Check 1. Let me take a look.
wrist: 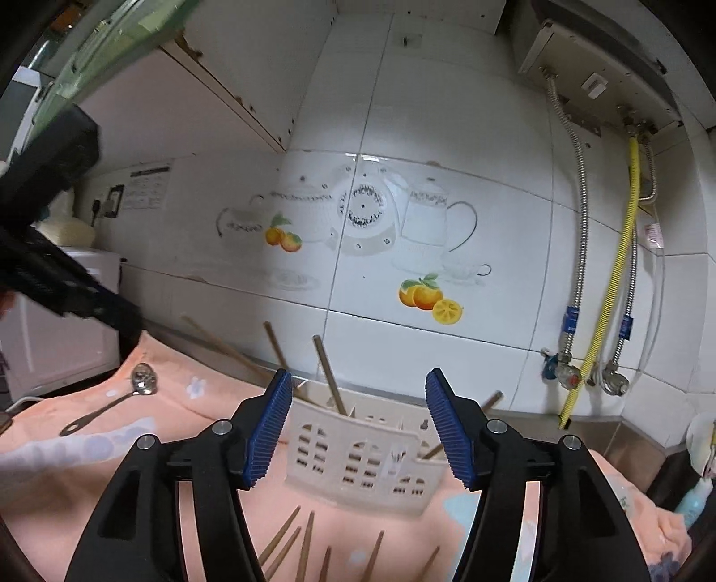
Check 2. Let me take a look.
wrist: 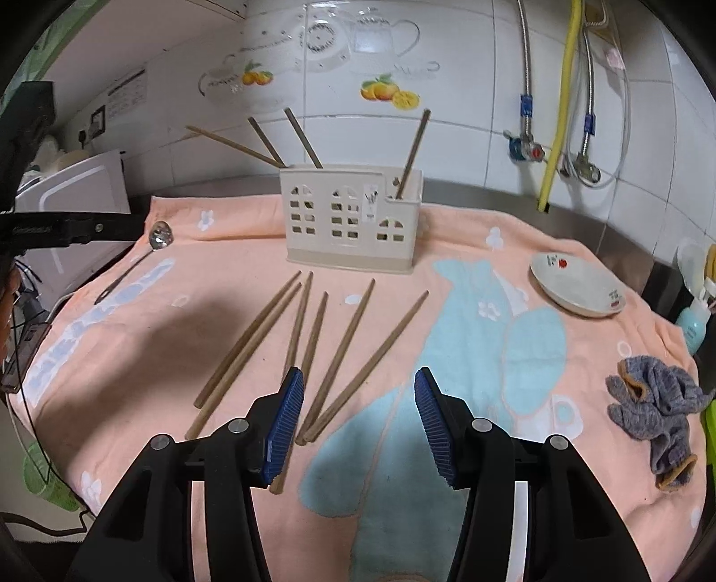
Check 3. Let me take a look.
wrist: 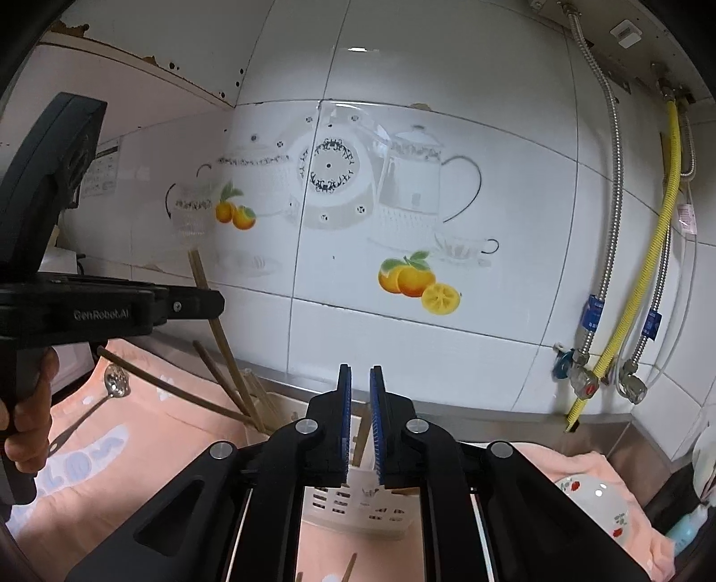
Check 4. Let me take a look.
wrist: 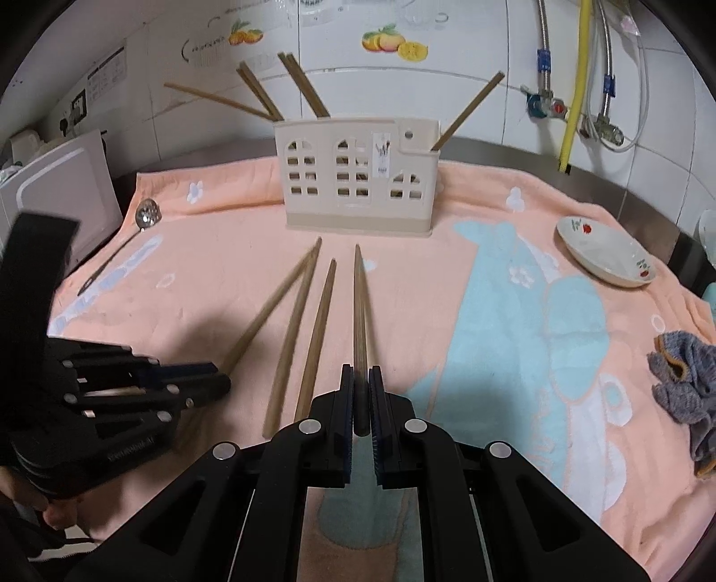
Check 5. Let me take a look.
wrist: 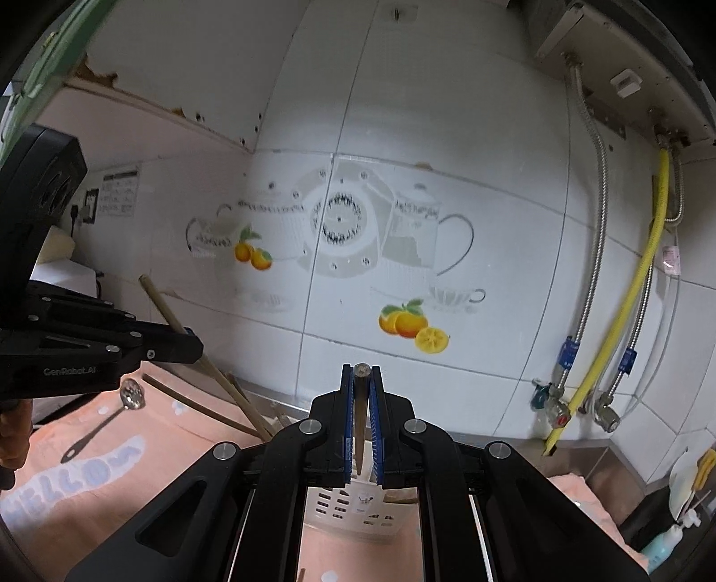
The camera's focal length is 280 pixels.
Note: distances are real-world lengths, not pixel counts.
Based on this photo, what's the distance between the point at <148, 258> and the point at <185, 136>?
~26.9 cm
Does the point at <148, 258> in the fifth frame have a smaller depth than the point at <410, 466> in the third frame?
nope
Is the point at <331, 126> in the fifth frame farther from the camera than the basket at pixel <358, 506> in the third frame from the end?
yep
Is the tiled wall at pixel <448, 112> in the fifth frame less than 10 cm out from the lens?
nope
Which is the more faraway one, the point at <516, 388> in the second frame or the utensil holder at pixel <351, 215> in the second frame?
the utensil holder at pixel <351, 215> in the second frame
